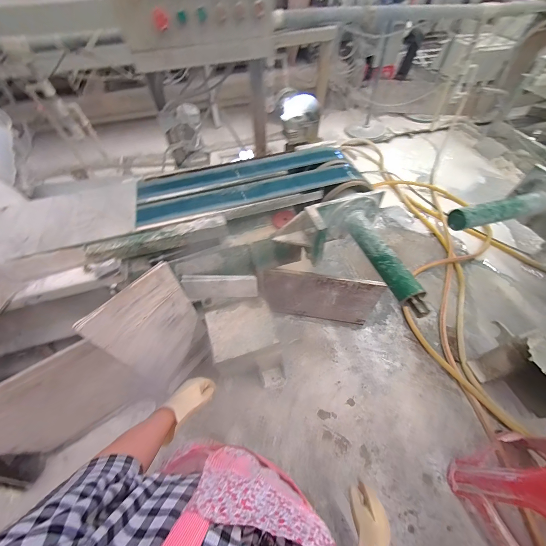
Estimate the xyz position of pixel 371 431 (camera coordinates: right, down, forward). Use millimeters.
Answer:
(445, 719, 1133)

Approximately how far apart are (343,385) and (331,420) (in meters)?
0.173

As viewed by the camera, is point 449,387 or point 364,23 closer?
point 449,387

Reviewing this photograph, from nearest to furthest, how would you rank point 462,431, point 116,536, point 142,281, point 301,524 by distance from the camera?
1. point 116,536
2. point 301,524
3. point 142,281
4. point 462,431

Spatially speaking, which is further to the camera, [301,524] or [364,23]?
[364,23]

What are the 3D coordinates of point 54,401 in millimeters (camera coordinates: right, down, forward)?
(-784, 461, 897)

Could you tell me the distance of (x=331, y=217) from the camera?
1.006 metres

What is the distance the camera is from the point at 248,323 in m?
1.054

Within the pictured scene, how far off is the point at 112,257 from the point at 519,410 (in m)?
1.866

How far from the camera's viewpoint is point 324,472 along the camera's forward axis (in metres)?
1.057

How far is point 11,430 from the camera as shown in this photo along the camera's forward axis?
2.830 feet

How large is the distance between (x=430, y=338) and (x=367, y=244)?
0.839 m

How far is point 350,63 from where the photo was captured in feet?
7.215

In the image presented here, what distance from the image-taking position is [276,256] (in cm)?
110.0

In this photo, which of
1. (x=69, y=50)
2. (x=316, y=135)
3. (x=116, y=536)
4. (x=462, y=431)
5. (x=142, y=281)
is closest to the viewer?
(x=116, y=536)

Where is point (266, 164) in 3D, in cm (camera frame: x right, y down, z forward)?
(-3.1, -49.0, 113.5)

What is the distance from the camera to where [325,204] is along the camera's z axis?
38.33 inches

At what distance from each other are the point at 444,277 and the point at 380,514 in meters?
1.510

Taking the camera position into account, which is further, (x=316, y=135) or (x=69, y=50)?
(x=316, y=135)

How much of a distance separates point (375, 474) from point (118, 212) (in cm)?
148.0

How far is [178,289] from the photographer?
37.34 inches

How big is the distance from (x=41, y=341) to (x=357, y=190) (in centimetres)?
147.1

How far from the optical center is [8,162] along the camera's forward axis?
1012 millimetres
